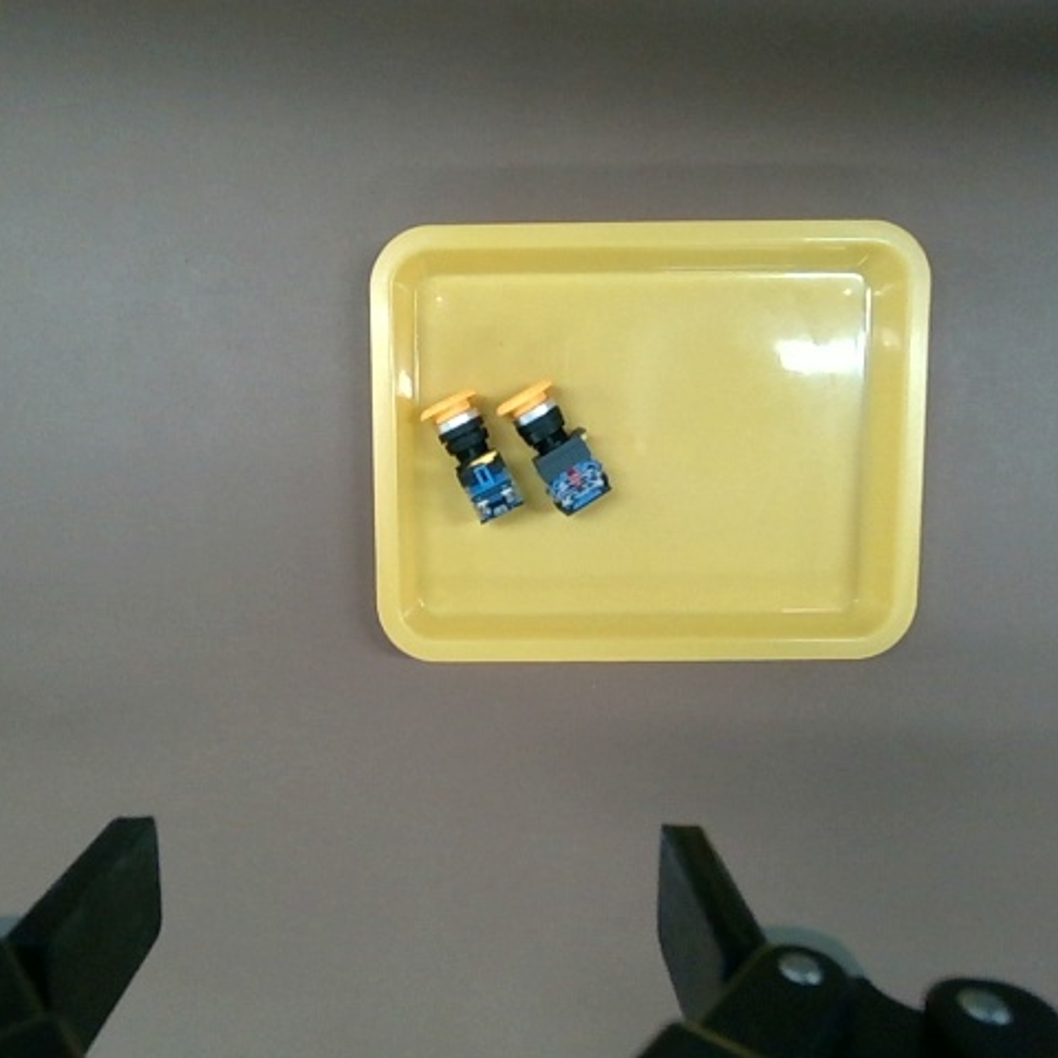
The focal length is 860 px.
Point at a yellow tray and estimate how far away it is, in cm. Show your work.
Location: (739, 364)
Opposite edges: (372, 443), (923, 438)
Size in pixels = √((923 - 372)² + (443 - 438)²) = 551 px
Real size ≈ 33.6 cm
Distance = focal length · real size / size in pixels = 860 · 33.6 / 551 = 52.4 cm
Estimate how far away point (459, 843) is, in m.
0.573
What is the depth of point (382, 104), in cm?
52.4
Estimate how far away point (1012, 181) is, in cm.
51.8
